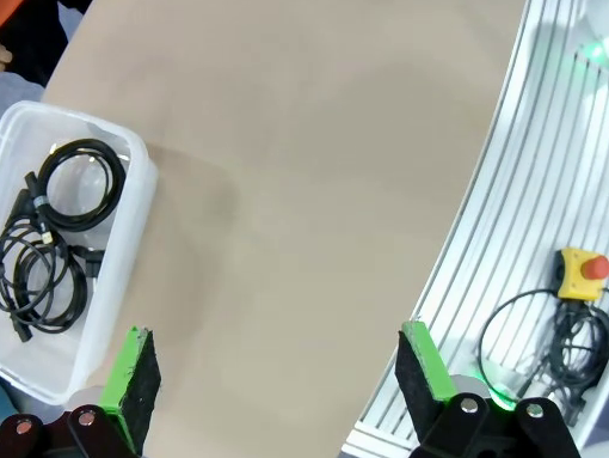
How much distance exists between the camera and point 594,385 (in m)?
0.637

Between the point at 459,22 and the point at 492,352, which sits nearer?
the point at 459,22

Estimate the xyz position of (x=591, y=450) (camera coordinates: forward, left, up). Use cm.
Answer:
(58.4, -52.3, -39.5)

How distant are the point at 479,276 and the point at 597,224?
26.1cm

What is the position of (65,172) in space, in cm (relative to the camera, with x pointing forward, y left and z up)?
(52.4, 32.5, 7.6)

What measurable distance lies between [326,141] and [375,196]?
90mm

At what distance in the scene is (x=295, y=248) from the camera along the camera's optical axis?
0.525 metres

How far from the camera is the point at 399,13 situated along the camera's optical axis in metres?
0.526

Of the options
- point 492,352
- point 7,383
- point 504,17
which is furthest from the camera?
point 7,383

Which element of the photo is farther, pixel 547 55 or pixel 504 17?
pixel 547 55

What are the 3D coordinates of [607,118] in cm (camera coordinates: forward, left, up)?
(66.0, -57.5, 20.3)

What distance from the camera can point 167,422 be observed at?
0.527 m

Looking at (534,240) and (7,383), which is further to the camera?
(7,383)

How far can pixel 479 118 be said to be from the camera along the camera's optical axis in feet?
1.709

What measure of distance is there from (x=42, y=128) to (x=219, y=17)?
0.279m

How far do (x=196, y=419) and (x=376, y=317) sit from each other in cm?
27.2

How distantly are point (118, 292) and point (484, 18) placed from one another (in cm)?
61.1

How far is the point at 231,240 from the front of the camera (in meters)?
0.528

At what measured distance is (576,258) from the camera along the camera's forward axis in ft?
1.979

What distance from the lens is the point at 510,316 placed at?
2.166 ft

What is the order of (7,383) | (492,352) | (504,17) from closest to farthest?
(504,17) < (492,352) < (7,383)

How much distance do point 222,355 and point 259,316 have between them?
71 millimetres

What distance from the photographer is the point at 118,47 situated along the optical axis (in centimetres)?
53.7
